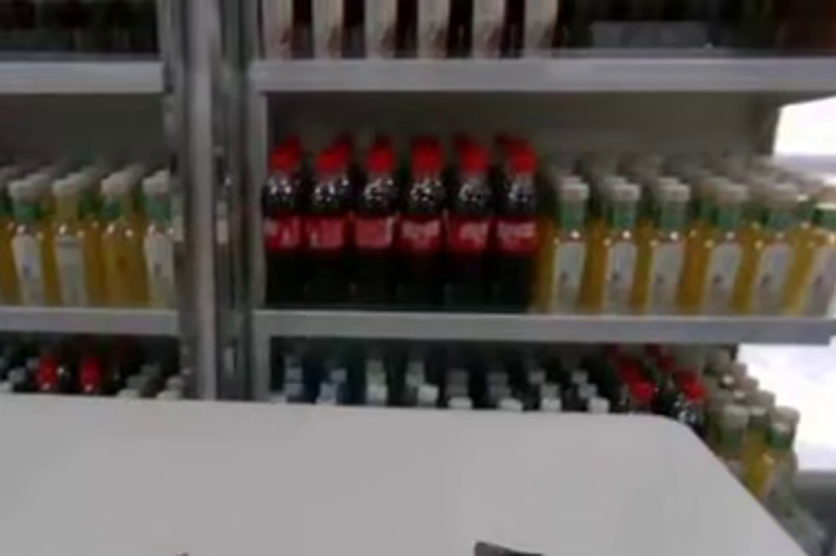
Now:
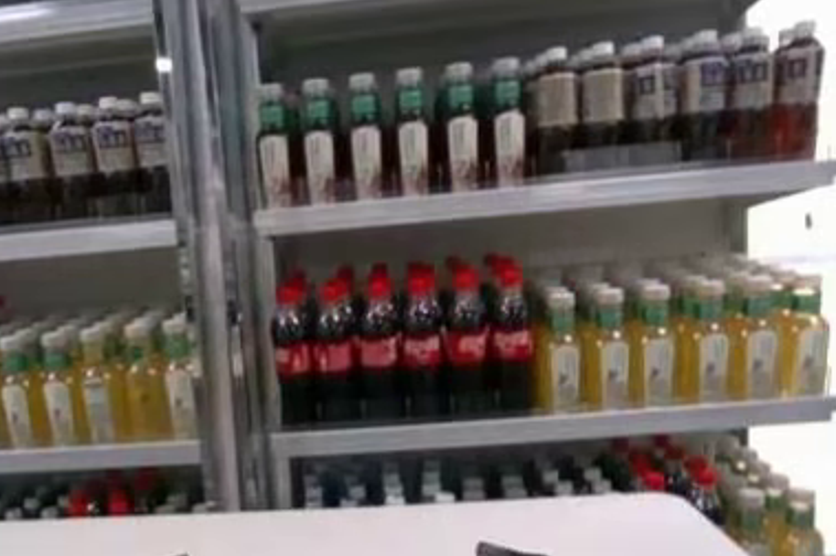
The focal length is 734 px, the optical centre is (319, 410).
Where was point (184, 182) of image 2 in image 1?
[173, 19]
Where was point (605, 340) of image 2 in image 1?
[613, 240]
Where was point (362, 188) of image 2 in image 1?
[372, 45]
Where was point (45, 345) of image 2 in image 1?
[13, 194]
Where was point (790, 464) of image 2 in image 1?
[775, 381]
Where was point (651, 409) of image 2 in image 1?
[650, 317]
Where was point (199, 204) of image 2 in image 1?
[190, 46]
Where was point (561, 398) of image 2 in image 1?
[559, 297]
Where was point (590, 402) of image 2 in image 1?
[588, 304]
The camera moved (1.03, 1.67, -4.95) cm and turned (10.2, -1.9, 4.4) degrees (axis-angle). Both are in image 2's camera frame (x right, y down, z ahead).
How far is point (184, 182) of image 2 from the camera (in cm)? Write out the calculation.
In image 1: (173, 19)
Lens distortion: small
Without the rotation = (173, 19) rotated by (-10.2, 1.9, -4.4) degrees = (185, 186)
Disparity in y = 186 - 182 = 4 px, too small to triangulate
Depth by eye ≈ 102.2 cm
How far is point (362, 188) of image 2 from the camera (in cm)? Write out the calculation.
In image 1: (372, 45)
Lens distortion: small
Without the rotation = (372, 45) rotated by (-10.2, 1.9, -4.4) degrees = (371, 192)
Disparity in x = 371 - 362 = 9 px, too small to triangulate
Depth by eye ≈ 115.4 cm
